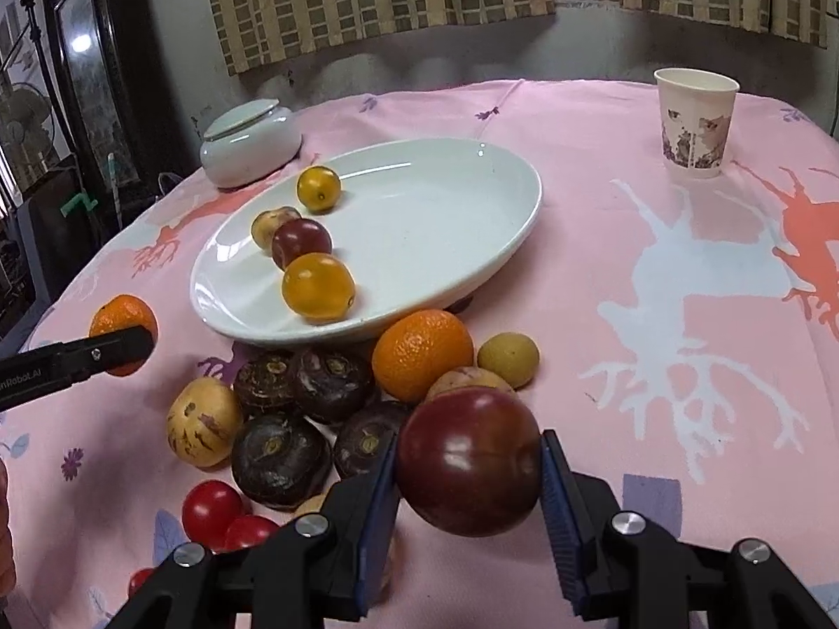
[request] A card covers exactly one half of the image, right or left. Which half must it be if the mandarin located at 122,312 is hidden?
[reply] Left
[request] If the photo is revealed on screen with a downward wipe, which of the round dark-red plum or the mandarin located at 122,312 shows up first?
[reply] The mandarin
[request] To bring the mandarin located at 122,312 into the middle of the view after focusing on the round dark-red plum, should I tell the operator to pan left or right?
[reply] Left
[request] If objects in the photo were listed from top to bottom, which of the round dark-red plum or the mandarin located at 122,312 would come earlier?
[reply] The mandarin
